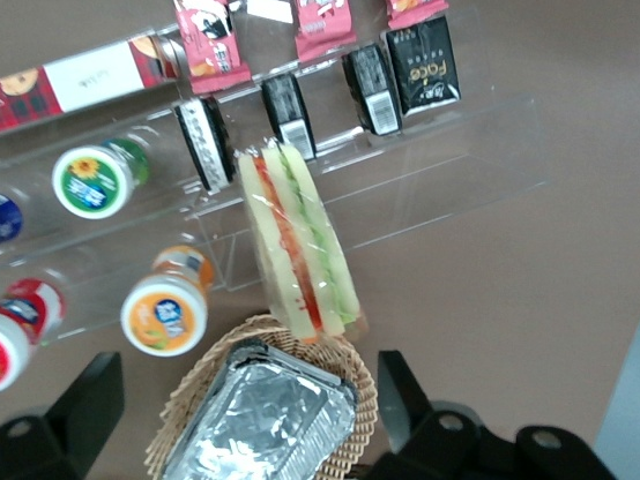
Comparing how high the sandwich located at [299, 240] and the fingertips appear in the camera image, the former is higher.
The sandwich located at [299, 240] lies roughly 6.1in from the fingertips.
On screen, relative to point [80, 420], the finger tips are higher.
